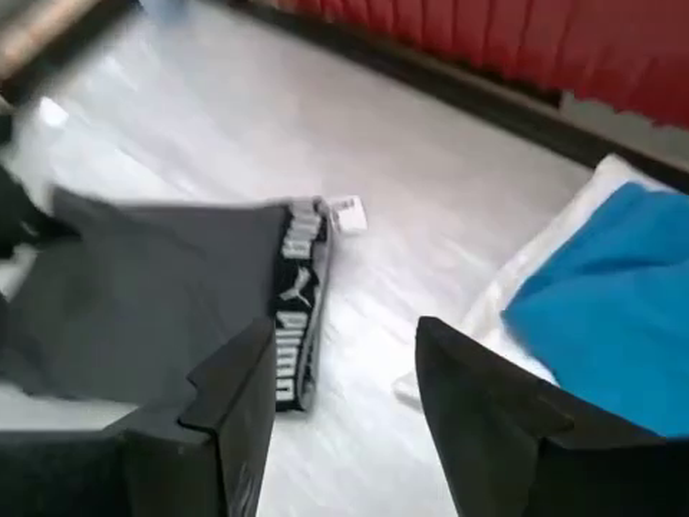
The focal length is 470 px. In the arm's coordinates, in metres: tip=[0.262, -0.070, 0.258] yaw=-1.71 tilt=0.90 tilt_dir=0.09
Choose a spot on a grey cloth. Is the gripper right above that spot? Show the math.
Grey cloth: at (137, 295)
Spot straight below the gripper: (415, 458)
Offset right in the image ≈ -0.241 m
Offset up in the image ≈ 0.147 m
Image right, in the arm's axes = (cos(yaw), sin(yaw)) = (cos(-1.71), sin(-1.71)) = (-0.139, -0.990)
Image up, in the arm's axes = (-sin(yaw), cos(yaw)) = (0.990, -0.139)
Move = offset right × image right + offset up × image up = -0.241 × (-0.139, -0.990) + 0.147 × (0.990, -0.139) = (0.179, 0.218) m
Target = tip + move = (0.262, -0.070) + (0.179, 0.218) = (0.441, 0.148) m
Length of the move = √(0.179² + 0.218²) = 0.282 m
Lined up (within 0.02 m)? 0.282 ≥ 0.02, so no
